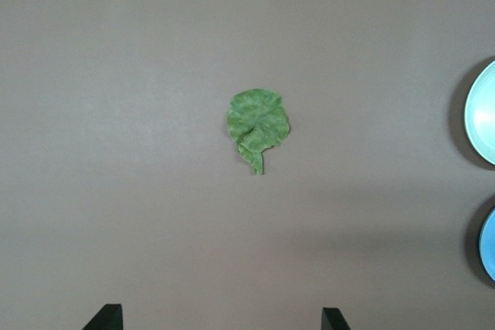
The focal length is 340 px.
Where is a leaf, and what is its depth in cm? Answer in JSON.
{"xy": [257, 118], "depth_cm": 58.4}
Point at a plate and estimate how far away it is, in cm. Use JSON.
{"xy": [491, 110], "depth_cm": 56.5}
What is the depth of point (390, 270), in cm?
61.1
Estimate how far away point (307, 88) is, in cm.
57.8
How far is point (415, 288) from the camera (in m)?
0.613
